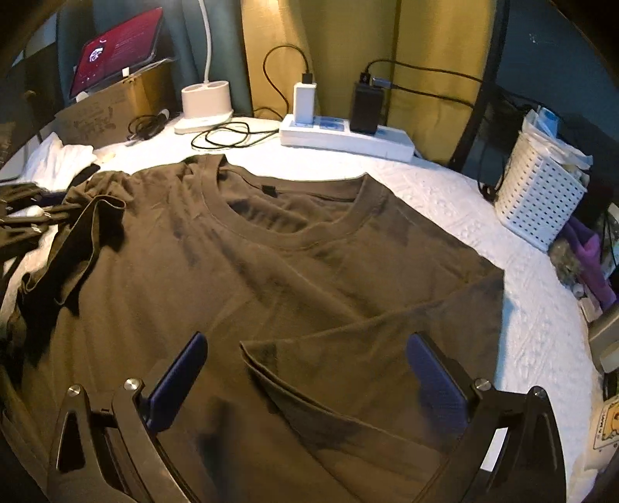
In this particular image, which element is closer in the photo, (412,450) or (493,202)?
(412,450)

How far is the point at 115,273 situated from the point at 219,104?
1.142ft

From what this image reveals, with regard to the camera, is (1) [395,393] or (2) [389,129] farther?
(2) [389,129]

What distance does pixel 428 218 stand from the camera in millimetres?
222

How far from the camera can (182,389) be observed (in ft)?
0.257

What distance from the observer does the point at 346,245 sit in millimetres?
182

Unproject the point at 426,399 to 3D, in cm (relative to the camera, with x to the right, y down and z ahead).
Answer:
(6.9, 7.8, 11.2)

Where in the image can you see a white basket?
[538, 194]

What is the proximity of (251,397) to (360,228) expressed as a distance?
14.9cm

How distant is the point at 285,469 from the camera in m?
0.092

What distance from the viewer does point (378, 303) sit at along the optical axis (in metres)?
0.155

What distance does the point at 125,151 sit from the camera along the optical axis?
0.297m

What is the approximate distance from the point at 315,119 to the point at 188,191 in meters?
0.214

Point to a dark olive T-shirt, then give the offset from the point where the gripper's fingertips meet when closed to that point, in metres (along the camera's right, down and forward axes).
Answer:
[294,271], offset (-0.010, -0.033, 0.039)

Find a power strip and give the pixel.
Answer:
(348, 136)

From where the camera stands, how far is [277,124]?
34.4 cm

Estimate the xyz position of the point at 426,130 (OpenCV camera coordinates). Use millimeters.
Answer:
(172, -197, 276)

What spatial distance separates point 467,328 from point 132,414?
0.187 meters

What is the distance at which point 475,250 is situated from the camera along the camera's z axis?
0.594 ft

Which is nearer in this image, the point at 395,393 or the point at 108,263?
the point at 395,393
